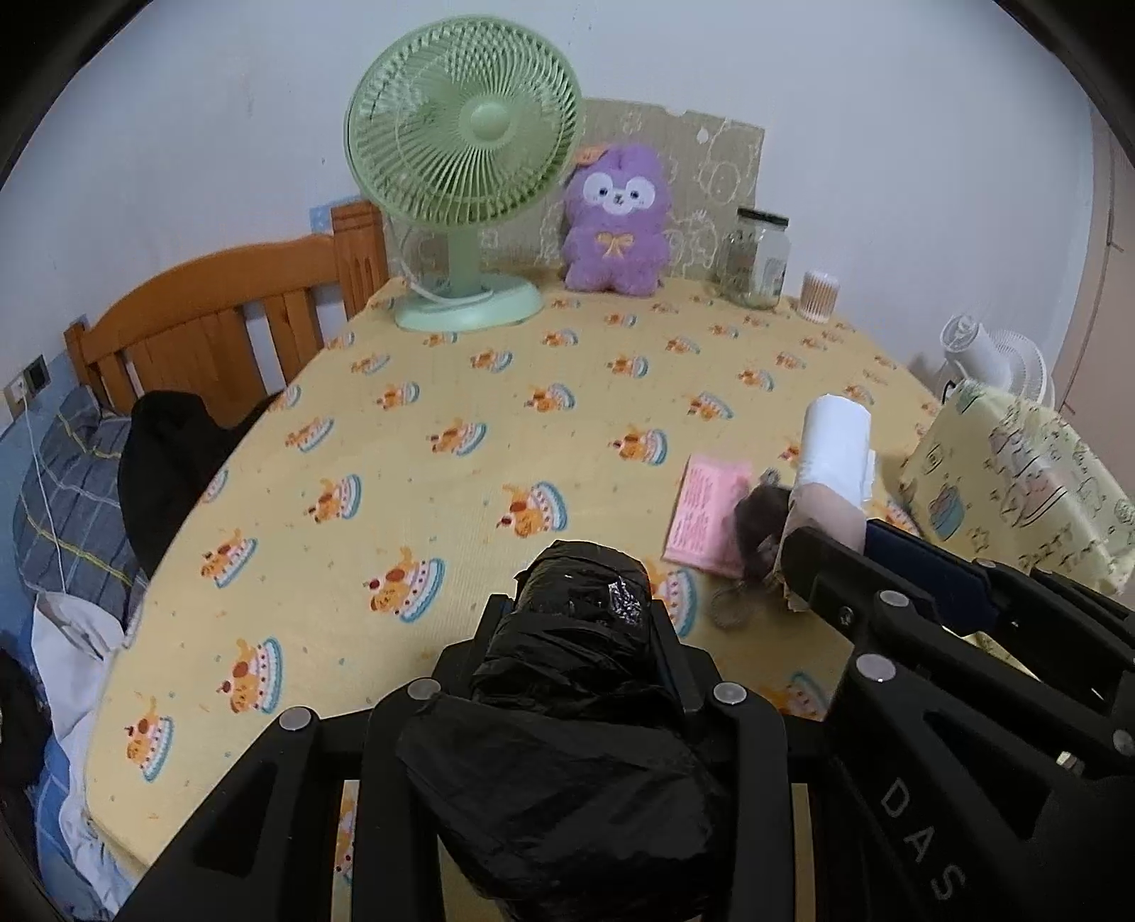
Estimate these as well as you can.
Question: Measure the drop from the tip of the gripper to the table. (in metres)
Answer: about 0.05 m

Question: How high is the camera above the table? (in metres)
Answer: about 0.16 m

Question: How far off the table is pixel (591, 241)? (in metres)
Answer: about 0.07 m

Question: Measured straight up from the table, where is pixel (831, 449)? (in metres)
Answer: about 0.09 m

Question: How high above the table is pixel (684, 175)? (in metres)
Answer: about 0.17 m

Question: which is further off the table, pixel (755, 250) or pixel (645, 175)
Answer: pixel (645, 175)

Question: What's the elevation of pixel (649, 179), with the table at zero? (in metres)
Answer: about 0.16 m

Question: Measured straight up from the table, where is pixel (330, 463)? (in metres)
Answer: about 0.00 m

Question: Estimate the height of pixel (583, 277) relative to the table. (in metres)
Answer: about 0.02 m

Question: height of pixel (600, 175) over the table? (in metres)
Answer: about 0.16 m

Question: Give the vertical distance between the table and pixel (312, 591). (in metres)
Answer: about 0.00 m

